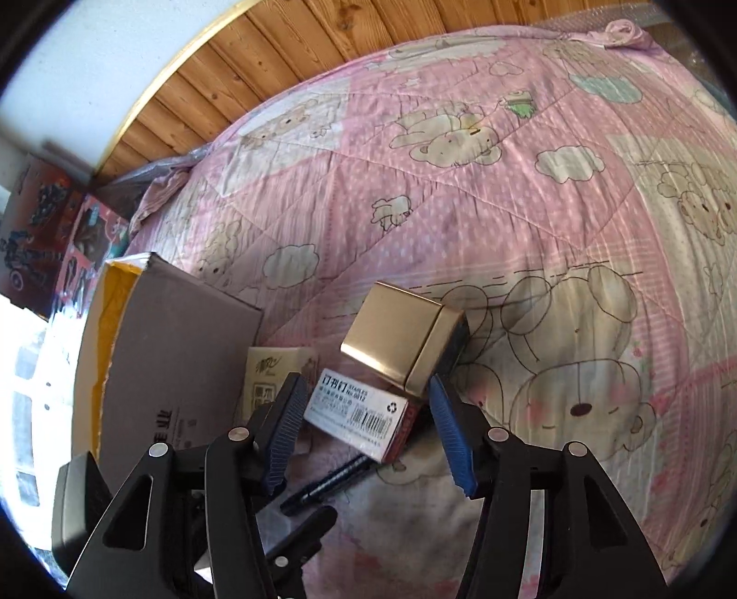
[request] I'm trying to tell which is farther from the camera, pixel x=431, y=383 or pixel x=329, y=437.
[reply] pixel x=329, y=437
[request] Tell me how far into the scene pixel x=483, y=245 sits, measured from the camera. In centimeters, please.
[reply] 18.0cm
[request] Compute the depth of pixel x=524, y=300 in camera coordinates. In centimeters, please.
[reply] 15.6cm
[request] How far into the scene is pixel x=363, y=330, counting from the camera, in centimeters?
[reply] 14.6cm
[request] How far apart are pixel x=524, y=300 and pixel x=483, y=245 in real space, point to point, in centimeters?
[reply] 4.8cm
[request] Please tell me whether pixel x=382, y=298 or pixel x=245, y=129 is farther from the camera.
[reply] pixel x=245, y=129
